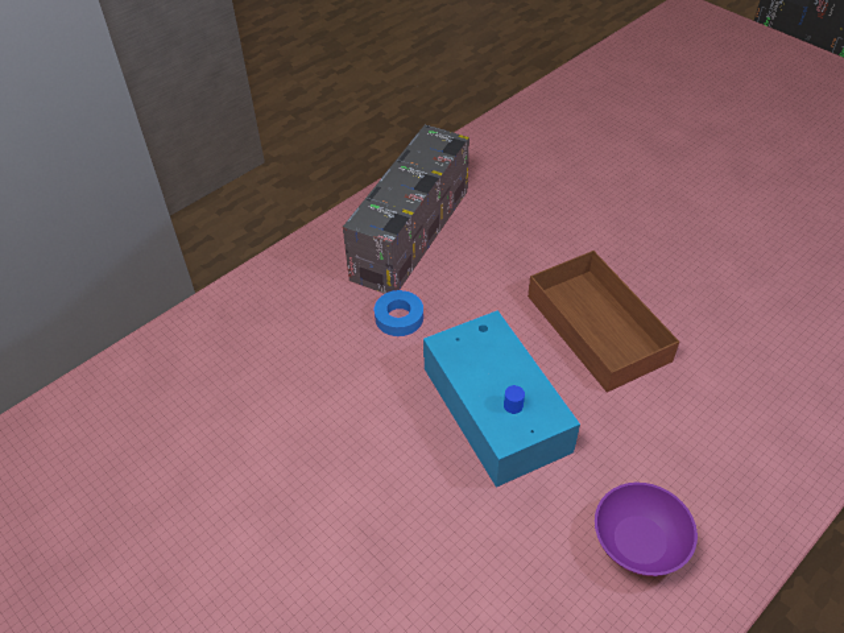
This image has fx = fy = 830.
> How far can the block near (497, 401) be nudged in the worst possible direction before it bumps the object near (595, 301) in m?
0.08 m
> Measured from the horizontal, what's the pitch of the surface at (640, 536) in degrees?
0°
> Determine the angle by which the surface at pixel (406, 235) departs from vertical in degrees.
1°
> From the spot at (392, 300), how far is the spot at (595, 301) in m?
0.28 m
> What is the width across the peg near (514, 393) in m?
0.02 m
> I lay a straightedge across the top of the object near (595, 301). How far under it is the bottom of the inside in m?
0.04 m
